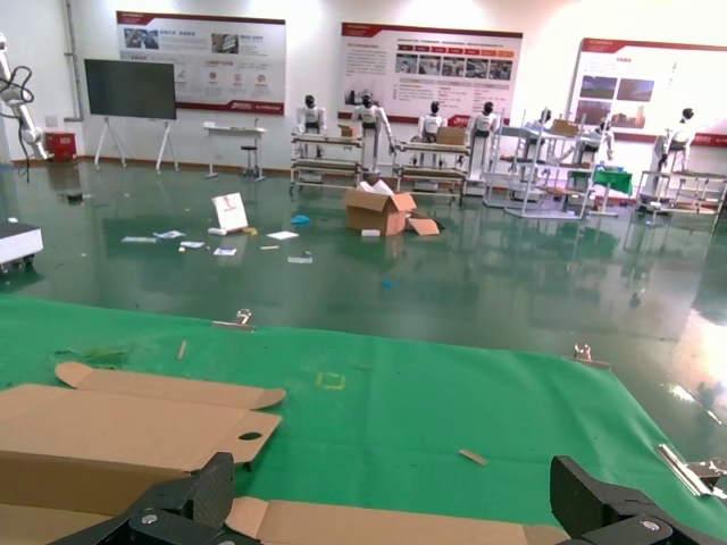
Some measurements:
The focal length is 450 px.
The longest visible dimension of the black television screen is one hundred fourteen centimetres.
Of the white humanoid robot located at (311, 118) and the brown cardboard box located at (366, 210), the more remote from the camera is the white humanoid robot.
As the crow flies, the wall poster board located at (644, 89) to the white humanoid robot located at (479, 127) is one hundred seventy-eight centimetres.
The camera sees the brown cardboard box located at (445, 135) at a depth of five hundred fifty-five centimetres.
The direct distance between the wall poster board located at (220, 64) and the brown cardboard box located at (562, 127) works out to four hundred thirty-five centimetres.
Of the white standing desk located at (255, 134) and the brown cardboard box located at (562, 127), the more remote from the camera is the white standing desk.
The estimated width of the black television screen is seventy centimetres.
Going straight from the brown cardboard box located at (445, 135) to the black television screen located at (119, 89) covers four hundred forty-three centimetres.
